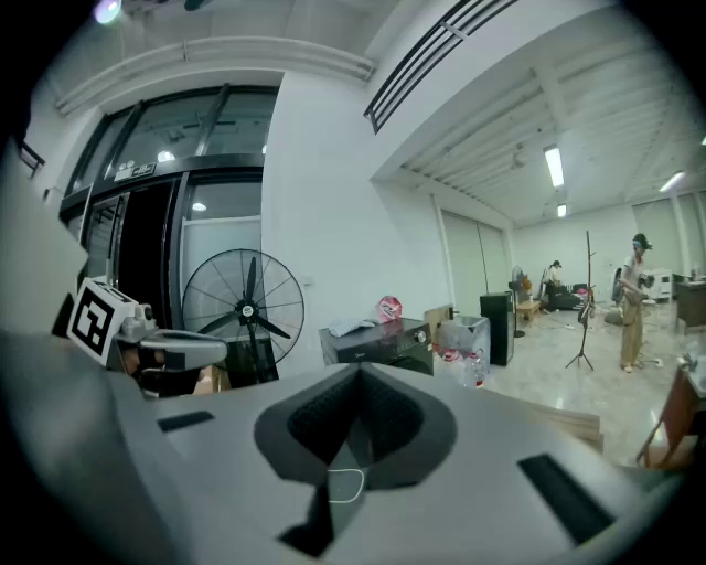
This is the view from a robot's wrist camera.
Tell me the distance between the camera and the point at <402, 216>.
Around 2.01 m.

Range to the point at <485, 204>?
Around 3.08 m.

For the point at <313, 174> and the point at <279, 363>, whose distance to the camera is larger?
The point at <313, 174>.

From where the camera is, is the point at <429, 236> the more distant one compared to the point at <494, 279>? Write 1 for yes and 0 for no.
0

